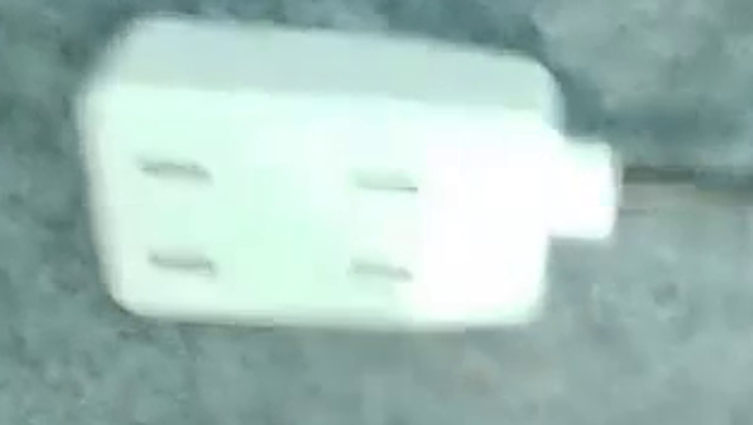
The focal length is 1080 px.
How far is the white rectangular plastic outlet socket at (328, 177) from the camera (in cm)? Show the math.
Real span ≈ 6.0 cm
Edge pixels: (84, 164), (620, 193)
Span in pixels = √((620 - 84)² + (193 - 164)²) = 537 px
Depth = focal length × real span / span in pixels = 1080 × 6.0 / 537 = 12.1 cm
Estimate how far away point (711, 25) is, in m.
0.12
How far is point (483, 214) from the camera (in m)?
0.12
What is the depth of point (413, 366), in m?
0.15
